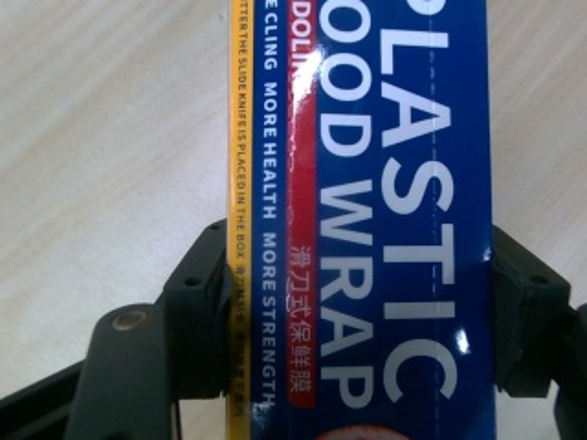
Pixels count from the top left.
The surface at column 431, row 237 appears at a camera distance of 6.4 centimetres.
Out of the surface at column 221, row 98 and the surface at column 292, row 343, the one further from the camera is the surface at column 221, row 98.
The camera depth at the surface at column 237, row 153 is 6.5 centimetres.
Measured from the camera, the surface at column 129, row 88 is 12.7 centimetres away.
In camera coordinates, the surface at column 349, row 228 has a depth of 6.3 centimetres.
The straight-line distance between the surface at column 237, row 153 and the surface at column 292, row 343 is 3.2 centimetres.
The surface at column 362, row 411 and the surface at column 221, row 98 are 10.1 centimetres apart.
